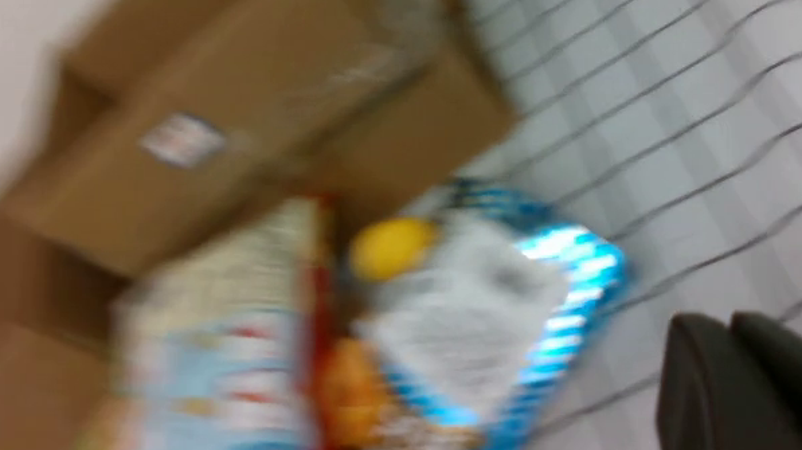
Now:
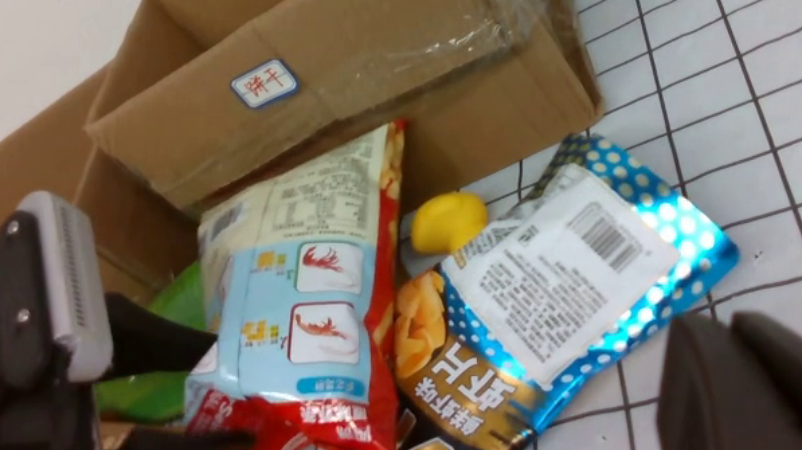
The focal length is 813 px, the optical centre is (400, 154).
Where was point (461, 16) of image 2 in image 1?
[357, 48]
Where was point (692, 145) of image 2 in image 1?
[602, 143]
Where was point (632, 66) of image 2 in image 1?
[536, 69]
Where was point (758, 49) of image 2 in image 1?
[644, 41]
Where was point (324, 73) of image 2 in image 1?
[231, 122]
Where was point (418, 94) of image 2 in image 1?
[329, 129]
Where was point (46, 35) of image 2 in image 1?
out of view
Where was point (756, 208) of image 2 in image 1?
[666, 195]
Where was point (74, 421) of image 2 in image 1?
moved
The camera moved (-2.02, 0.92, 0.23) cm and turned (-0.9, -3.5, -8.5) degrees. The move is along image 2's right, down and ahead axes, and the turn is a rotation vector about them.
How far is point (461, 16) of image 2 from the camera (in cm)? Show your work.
Same point in image 1: (357, 48)
Lens distortion: small
Corrected for the turn = (357, 48) rotated by (0.9, 3.5, 8.5) degrees = (424, 34)
Parallax in x = 424 - 461 = -37 px
Pixels from centre = 424 - 400 = 24 px
Depth = (focal length * move right - pixels from centre * move ahead) / parallax = (813 * (-2.02) - 24 * 0.23) / (-37) = (-1642.26 - 5.52) / (-37) = -1647.78 / (-37) = 44.5 cm
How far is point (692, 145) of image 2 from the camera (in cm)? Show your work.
Same point in image 1: (602, 143)
Lens distortion: small
Corrected for the turn = (602, 143) rotated by (0.9, 3.5, 8.5) degrees = (656, 164)
Parallax in x = 656 - 692 = -36 px
Pixels from centre = 656 - 400 = 256 px
Depth = (focal length * move right - pixels from centre * move ahead) / parallax = (813 * (-2.02) - 256 * 0.23) / (-36) = (-1642.26 - 58.88) / (-36) = -1701.14 / (-36) = 47.3 cm
